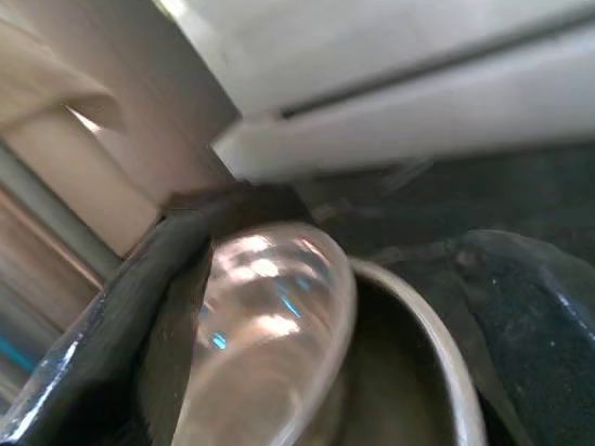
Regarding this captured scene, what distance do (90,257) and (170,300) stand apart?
0.247m

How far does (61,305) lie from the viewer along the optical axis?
274 millimetres

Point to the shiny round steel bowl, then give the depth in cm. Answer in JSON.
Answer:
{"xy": [256, 344], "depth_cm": 19.8}

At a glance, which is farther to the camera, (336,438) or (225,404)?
(225,404)

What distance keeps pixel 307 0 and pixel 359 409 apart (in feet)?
0.929

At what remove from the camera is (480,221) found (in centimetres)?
21.6

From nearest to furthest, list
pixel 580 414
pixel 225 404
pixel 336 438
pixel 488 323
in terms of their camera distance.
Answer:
pixel 580 414 < pixel 488 323 < pixel 336 438 < pixel 225 404

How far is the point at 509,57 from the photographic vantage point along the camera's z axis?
0.838ft

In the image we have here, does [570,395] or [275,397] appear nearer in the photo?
[570,395]

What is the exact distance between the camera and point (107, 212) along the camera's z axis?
36.4cm

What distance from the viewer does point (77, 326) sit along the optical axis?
0.061 meters

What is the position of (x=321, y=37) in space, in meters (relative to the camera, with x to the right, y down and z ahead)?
(0.018, -0.144, 0.335)

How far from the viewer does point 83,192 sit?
1.115 feet

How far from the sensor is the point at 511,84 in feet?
0.867

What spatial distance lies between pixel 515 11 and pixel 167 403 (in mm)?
267

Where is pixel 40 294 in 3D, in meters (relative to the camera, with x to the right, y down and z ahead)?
(-0.164, 0.046, 0.268)

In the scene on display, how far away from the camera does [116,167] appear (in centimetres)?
39.7
